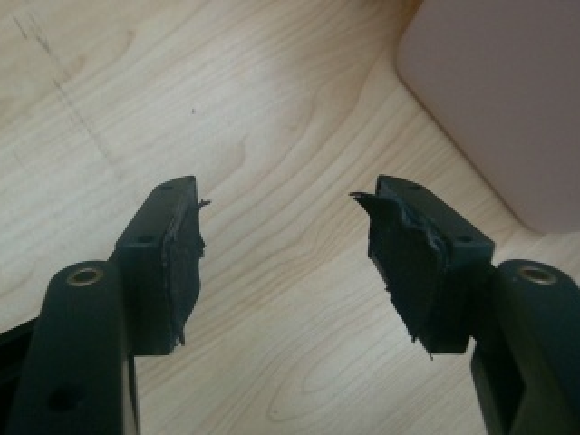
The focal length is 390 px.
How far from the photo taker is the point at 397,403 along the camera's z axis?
20.3 centimetres

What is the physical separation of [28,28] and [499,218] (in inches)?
11.78

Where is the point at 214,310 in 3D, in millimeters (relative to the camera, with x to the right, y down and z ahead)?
(-39, 48, 200)

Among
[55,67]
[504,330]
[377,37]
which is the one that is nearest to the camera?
[504,330]

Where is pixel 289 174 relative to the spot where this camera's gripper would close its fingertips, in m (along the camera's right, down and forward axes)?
(0.003, -0.020, 0.116)

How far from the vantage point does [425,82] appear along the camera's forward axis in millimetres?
231

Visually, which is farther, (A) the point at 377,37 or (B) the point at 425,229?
(A) the point at 377,37

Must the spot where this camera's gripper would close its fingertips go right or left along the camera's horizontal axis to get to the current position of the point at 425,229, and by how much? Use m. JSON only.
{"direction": "right", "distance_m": 0.033}

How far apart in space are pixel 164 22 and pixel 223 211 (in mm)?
125

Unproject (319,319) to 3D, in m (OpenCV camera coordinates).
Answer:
(0.015, 0.053, 0.207)

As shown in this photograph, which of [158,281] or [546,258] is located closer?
[158,281]

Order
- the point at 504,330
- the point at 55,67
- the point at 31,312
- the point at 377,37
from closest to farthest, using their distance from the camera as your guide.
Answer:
1. the point at 504,330
2. the point at 31,312
3. the point at 55,67
4. the point at 377,37

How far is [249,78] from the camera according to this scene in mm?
234

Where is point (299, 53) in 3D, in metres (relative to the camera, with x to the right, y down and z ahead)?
(0.006, -0.101, 0.244)

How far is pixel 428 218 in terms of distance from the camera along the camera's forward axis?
0.090 meters

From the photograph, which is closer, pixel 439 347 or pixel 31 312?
pixel 439 347

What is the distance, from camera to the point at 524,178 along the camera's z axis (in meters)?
0.214

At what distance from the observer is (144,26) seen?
23.3 centimetres

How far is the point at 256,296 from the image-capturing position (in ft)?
0.672

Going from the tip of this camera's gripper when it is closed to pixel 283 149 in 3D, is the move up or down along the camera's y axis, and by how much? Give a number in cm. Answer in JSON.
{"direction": "up", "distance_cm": 3.4}

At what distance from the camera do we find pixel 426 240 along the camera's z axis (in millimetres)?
87

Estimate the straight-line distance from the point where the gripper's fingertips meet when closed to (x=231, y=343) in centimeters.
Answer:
11.6

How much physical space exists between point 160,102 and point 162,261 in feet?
0.556

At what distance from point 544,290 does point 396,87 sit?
20.0 centimetres

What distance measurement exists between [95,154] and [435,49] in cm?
19.1

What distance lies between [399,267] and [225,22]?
0.206m

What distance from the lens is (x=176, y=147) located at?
0.713 ft
